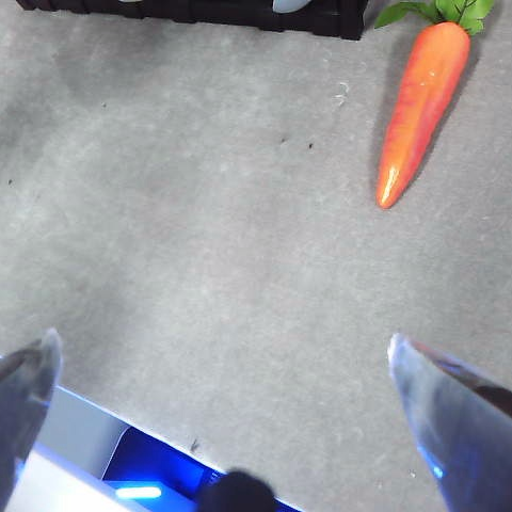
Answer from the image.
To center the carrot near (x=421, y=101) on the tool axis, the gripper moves 137 millimetres to the right and 50 millimetres up.
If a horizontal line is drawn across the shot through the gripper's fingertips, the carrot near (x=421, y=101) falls above it.
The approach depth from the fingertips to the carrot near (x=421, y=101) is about 242 millimetres.
